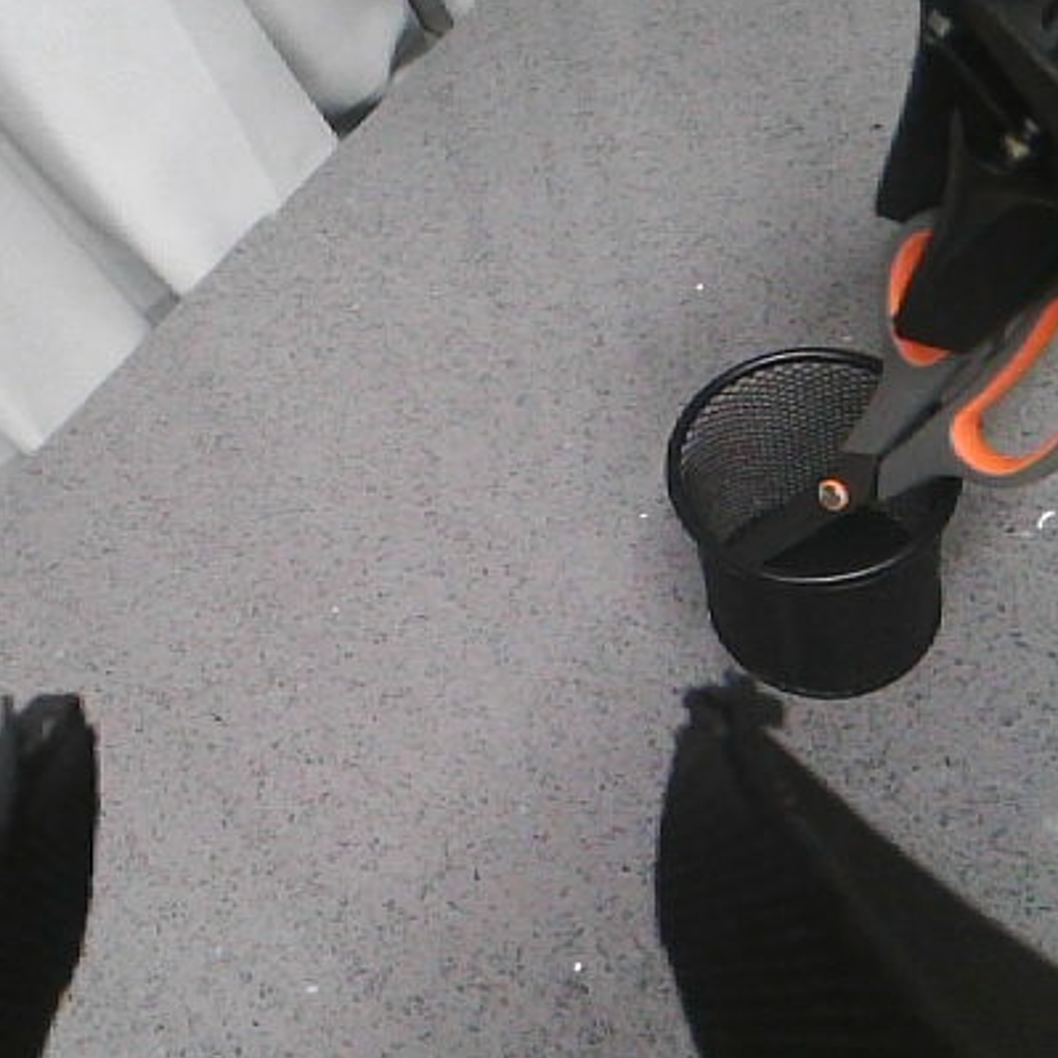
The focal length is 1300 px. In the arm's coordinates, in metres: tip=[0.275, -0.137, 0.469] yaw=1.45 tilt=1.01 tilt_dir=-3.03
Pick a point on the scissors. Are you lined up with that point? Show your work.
Scissors: pixel (921, 433)
Spot straight below the gripper: below the image
Error right in the image ≈ 0.088 m
Error up in the image ≈ 0.187 m
Image right, in the arm's axes = (cos(yaw), sin(yaw)) = (cos(1.45), sin(1.45)) = (0.121, 0.993)
Image up, in the arm's axes = (-sin(yaw), cos(yaw)) = (-0.993, 0.121)
Move = error right · image right + error up · image up = 0.088 · (0.121, 0.993) + 0.187 · (-0.993, 0.121) = (-0.175, 0.110) m
Target = tip + move = (0.275, -0.137) + (-0.175, 0.110) = (0.100, -0.027) m
Distance to move = √((-0.175)² + 0.110²) = 0.207 m
Lined up (within 0.02 m)? 0.207 ≥ 0.02, so no
